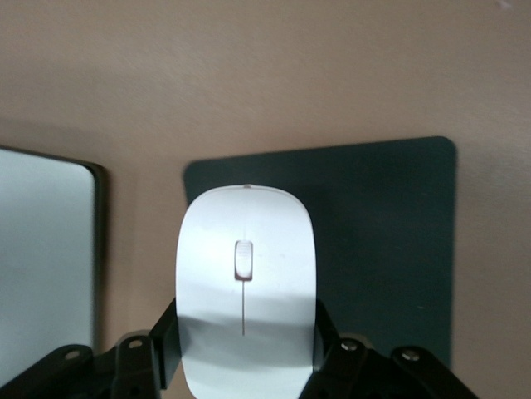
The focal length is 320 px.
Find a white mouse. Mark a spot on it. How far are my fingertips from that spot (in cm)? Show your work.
Where the fingertips would meet: at (247, 324), depth ≈ 16.4 cm
White mouse: at (246, 287), depth ≈ 12.2 cm
Forward = object depth - fingertip depth = 12.2 - 16.4 = -4.2 cm
Right of the fingertips ≈ 0.2 cm
Down from the fingertips ≈ -3.0 cm
Distance = √(forward² + right² + down²) = √((-4.2)² + 0.2² + (-3.0)²) = 5.2 cm
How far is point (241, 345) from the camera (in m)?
0.127
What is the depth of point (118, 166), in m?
0.206
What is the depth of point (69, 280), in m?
0.217
